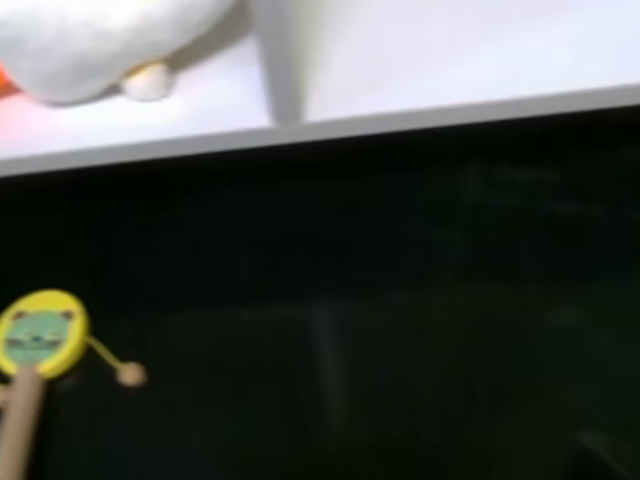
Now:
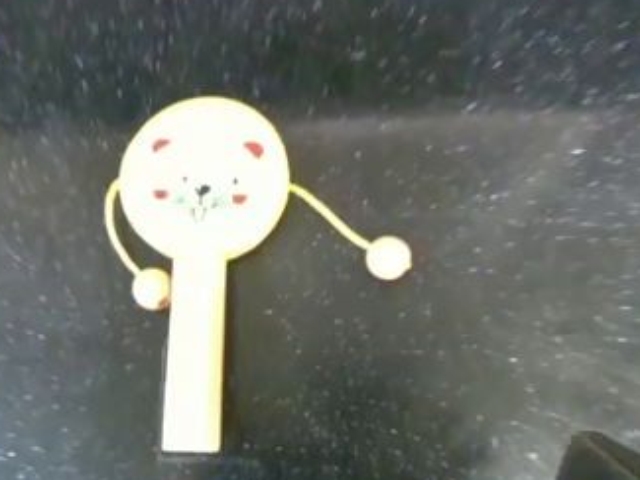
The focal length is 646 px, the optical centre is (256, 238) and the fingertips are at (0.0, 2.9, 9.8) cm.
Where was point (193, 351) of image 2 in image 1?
[15, 425]
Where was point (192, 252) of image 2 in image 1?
[24, 372]
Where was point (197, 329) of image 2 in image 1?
[17, 414]
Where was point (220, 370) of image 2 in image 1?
[31, 440]
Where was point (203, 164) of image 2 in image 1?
[40, 325]
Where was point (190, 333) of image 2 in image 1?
[14, 416]
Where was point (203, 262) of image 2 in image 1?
[29, 377]
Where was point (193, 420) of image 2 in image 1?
[6, 465]
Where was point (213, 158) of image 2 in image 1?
[46, 321]
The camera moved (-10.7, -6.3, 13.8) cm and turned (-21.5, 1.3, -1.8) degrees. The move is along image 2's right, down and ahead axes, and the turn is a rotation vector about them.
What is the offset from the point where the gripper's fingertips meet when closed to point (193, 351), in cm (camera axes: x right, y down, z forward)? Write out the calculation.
Same point in image 1: (15, 425)
Lens distortion: small
Without the rotation = (15, 425) rotated by (21.5, -1.3, 1.8) degrees = (5, 170)
Disparity in x = 5 - 193 = -188 px
Pixels from centre = 5 - 256 = -251 px
Depth = (focal length * move right - pixels from centre * move ahead) / disparity = (646 * (-10.7) - (-251) * 13.8) / (-188) = (-6912.2 - (-3463.8)) / (-188) = -3448.4 / (-188) = 18.3 cm
Right of the camera = (x - centre x) * depth / focal length = (193 - 256) * 18.3 / 646 = -1.8 cm
Down from the camera = (y - centre y) * depth / focal length = (351 - 238) * 18.3 / 646 = 3.2 cm
Offset = (right, down, depth) - fingertips = (-1.8, 3.2, 18.3) - (0.0, 2.9, 9.8) = (-1.8, 0.3, 8.5) cm
Between the fingers? no
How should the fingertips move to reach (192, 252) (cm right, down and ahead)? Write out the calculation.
Same point in image 1: (24, 372)
Lens distortion: small
Without the rotation = (24, 372) rotated by (21.5, -1.3, 1.8) degrees = (8, 119)
Disparity in x = 8 - 192 = -184 px
Pixels from centre = 8 - 256 = -248 px
Depth = (focal length * move right - pixels from centre * move ahead) / disparity = (646 * (-10.7) - (-248) * 13.8) / (-184) = (-6912.2 - (-3422.4)) / (-184) = -3489.8 / (-184) = 19.0 cm
Right of the camera = (x - centre x) * depth / focal length = (192 - 256) * 19.0 / 646 = -1.9 cm
Down from the camera = (y - centre y) * depth / focal length = (252 - 238) * 19.0 / 646 = 0.4 cm
Offset = (right, down, depth) - fingertips = (-1.9, 0.4, 19.0) - (0.0, 2.9, 9.8) = (-1.9, -2.5, 9.2) cm
Between the fingers? no
